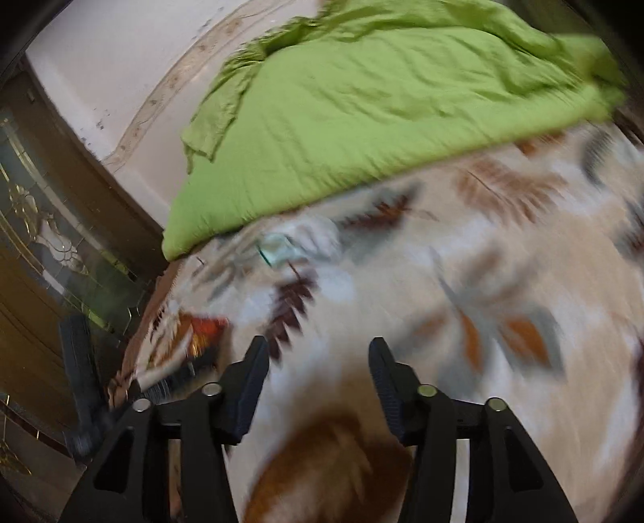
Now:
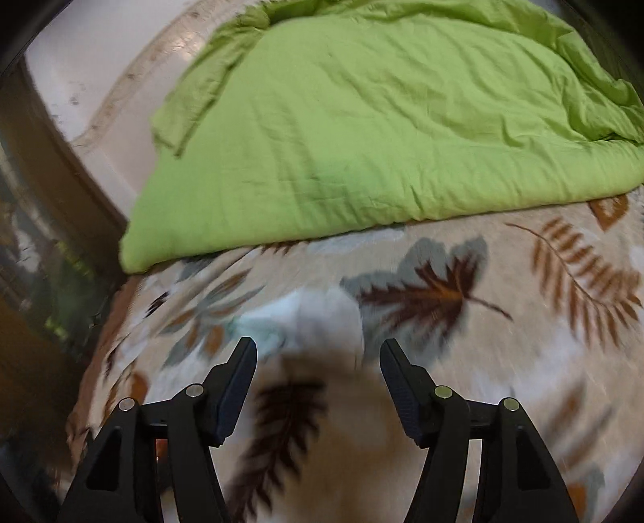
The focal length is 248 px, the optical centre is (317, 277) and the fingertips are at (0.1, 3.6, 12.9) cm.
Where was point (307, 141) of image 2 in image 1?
[300, 139]
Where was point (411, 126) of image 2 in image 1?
[370, 119]
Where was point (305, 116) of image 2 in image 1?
[297, 123]
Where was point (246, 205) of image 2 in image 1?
[264, 186]
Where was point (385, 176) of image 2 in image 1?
[352, 154]
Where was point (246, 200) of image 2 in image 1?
[264, 183]
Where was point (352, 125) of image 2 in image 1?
[330, 125]
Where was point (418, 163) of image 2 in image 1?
[373, 142]
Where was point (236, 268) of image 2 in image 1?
[260, 229]
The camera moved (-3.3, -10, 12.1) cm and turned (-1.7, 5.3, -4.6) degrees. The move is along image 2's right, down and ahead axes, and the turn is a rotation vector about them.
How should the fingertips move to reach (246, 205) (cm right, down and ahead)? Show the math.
Same point in image 1: (264, 186)
Lens distortion: too large to triangulate
Depth ≈ 29.7 cm
Right of the camera ≈ -9.2 cm
Down from the camera ≈ -9.3 cm
Offset = (right, down, depth) - fingertips = (-9.2, -9.3, 29.7) - (0.1, 3.6, 12.9) = (-9.3, -12.9, 16.8) cm
Between the fingers? no
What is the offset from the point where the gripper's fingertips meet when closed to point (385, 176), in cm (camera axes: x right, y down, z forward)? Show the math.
Same point in image 1: (352, 154)
Lens distortion: small
Without the rotation = (352, 154) rotated by (1.7, -5.3, 4.6) degrees = (339, 148)
Disparity in x = 339 - 385 = -46 px
Pixels from centre = 339 - 317 = 22 px
Depth = (focal length · move right - pixels from centre · move ahead) / disparity = (248 · (-3.3) - 22 · 12.1) / (-46) = (-818.4 - 266.2) / (-46) = -1084.6 / (-46) = 23.6 cm
Right of the camera ≈ 7.1 cm
Down from the camera ≈ -10.5 cm
Offset = (right, down, depth) - fingertips = (7.1, -10.5, 23.6) - (0.1, 3.6, 12.9) = (7.0, -14.1, 10.7) cm
Between the fingers? no
